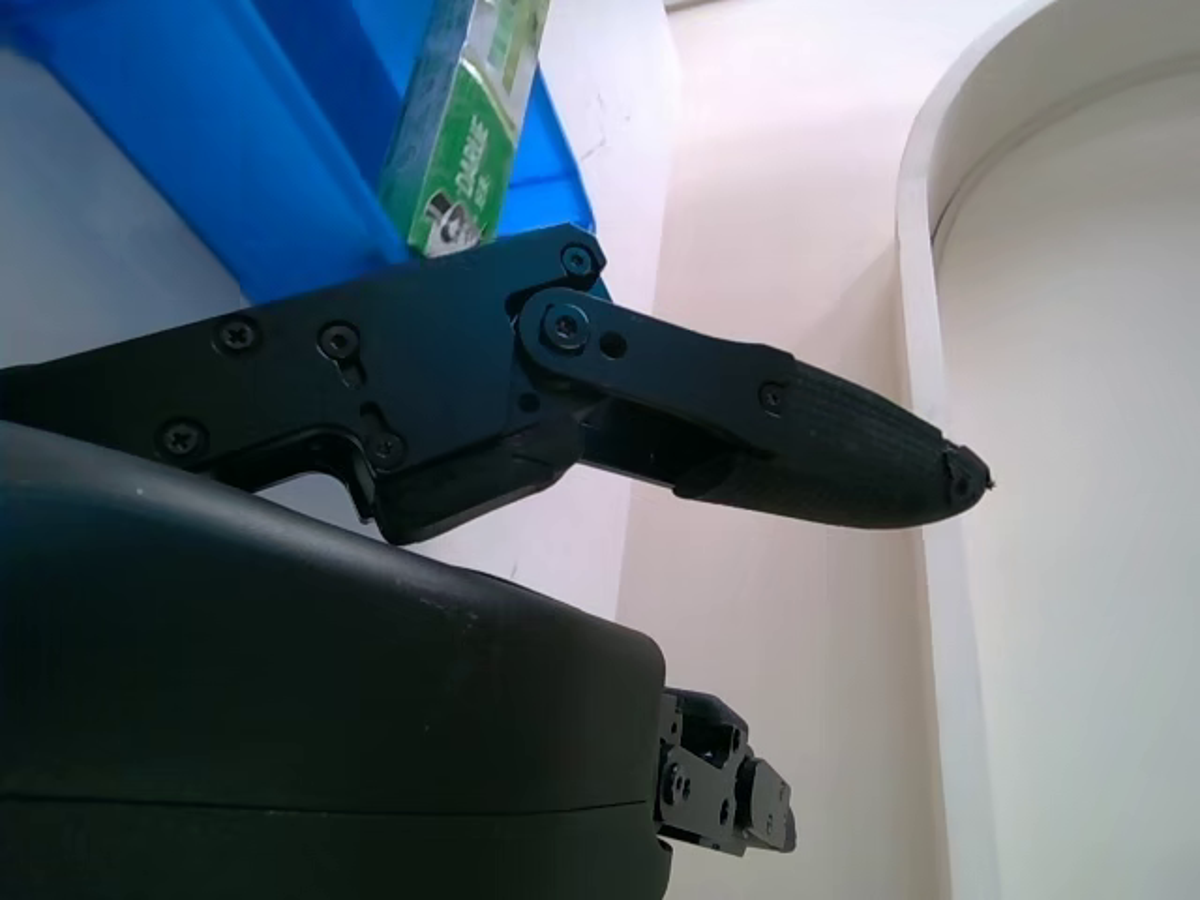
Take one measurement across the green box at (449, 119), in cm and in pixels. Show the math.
True size ~ 4.1 cm
Opposite edges: (406, 108), (519, 137)
Apparent size = sqrt((519 - 406)**2 + (137 - 108)**2) = 117 px
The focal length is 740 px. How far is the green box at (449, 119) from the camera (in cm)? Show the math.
Distance = focal length * true size / apparent size = 740 * 4.1 / 117 = 25.9 cm
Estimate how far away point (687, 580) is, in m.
0.844
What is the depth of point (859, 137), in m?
0.989
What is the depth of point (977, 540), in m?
0.751
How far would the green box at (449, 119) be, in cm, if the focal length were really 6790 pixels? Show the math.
Distance = focal length * true size / apparent size = 6790 * 4.1 / 117 = 237.9 cm
